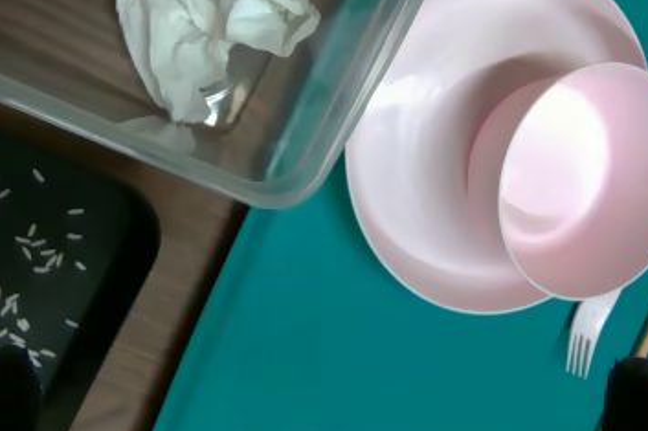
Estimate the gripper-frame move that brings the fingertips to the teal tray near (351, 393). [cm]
right by 1.6 cm; down by 18.3 cm; forward by 16.9 cm
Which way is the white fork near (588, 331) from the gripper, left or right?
right
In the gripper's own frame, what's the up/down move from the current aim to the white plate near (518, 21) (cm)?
up by 0.3 cm
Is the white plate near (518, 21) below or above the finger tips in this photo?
above
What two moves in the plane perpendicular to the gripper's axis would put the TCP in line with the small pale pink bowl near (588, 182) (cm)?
right by 15.4 cm; down by 8.7 cm
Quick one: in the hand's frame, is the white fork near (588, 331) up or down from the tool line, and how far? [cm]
down by 17.8 cm
